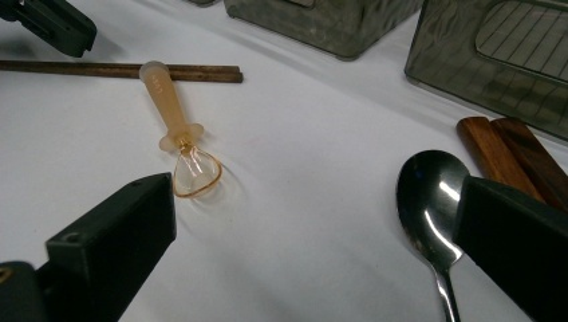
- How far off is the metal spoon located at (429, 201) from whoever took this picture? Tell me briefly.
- About 12.6 cm from the camera.
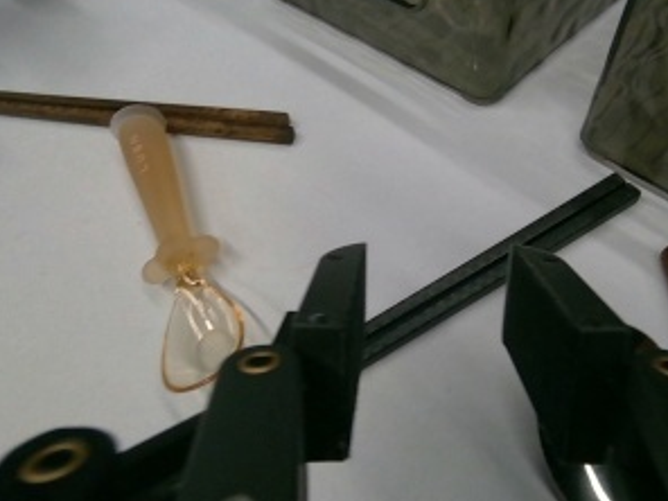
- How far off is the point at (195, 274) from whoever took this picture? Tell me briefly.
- About 17.3 cm from the camera.
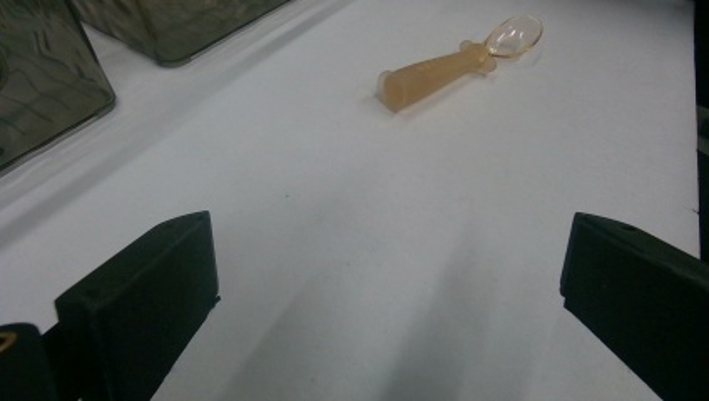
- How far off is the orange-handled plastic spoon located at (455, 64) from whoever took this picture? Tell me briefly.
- About 20.4 cm from the camera.
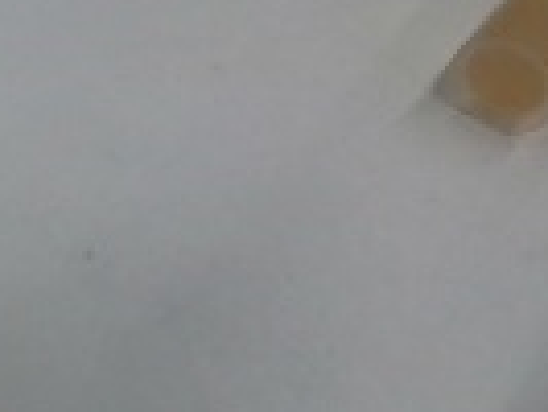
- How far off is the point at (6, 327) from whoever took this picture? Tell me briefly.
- About 13.7 cm from the camera.
